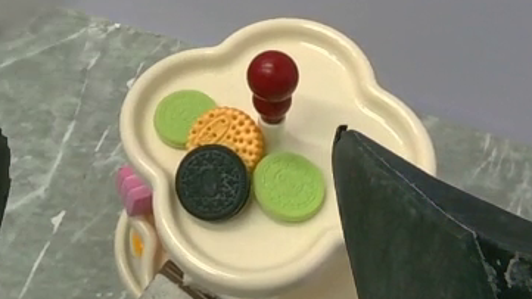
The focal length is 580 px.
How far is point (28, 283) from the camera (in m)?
0.556
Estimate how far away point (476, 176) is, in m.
0.662
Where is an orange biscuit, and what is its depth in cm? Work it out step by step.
Position in the image: (230, 128)
Edge pixels: (194, 123), (264, 147)
Apparent size = sqrt((264 - 194)^2 + (147 - 123)^2) = 74 px
Real size: about 4.7 cm
Distance = focal length * real size / apparent size = 580 * 4.7 / 74 = 36.8 cm
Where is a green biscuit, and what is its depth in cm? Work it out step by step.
Position in the image: (289, 187)
Edge pixels: (254, 187), (324, 187)
Apparent size = 324 - 254 = 70 px
Real size: about 4.4 cm
Distance = focal length * real size / apparent size = 580 * 4.4 / 70 = 36.5 cm
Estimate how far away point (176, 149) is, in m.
0.388
